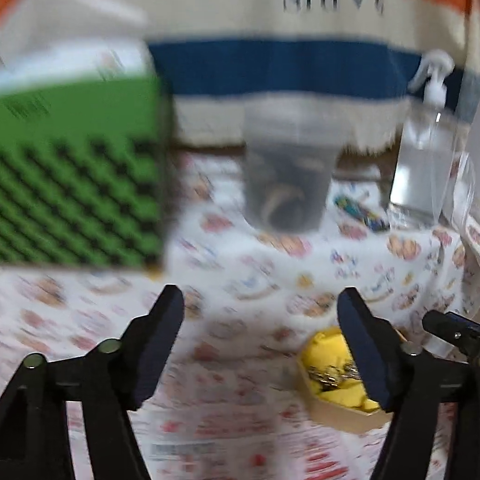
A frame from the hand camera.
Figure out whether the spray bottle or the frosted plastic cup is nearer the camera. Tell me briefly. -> That would be the frosted plastic cup.
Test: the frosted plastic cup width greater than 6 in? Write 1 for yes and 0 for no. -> 0
